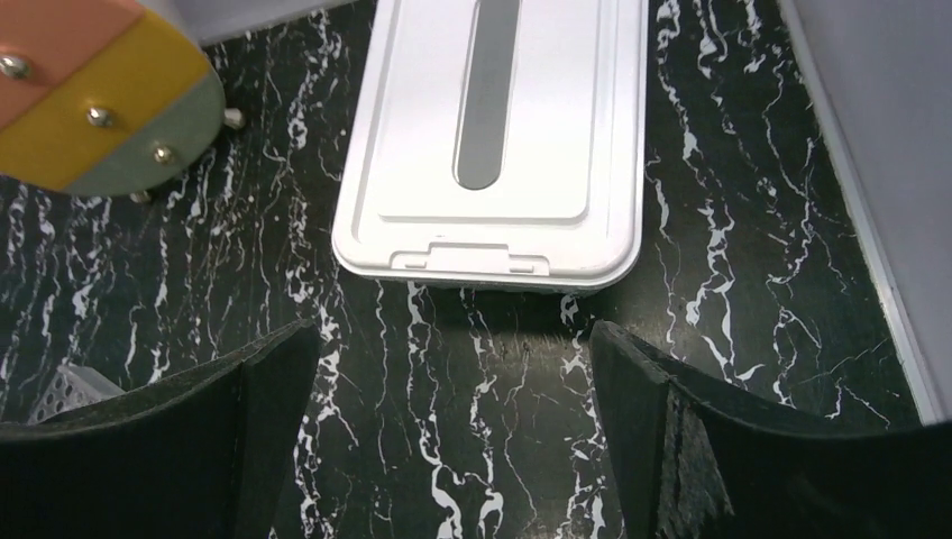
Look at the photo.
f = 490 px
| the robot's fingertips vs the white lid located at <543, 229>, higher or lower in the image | lower |
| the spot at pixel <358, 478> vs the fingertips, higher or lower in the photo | lower |
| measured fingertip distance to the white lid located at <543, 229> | 18.1 cm |
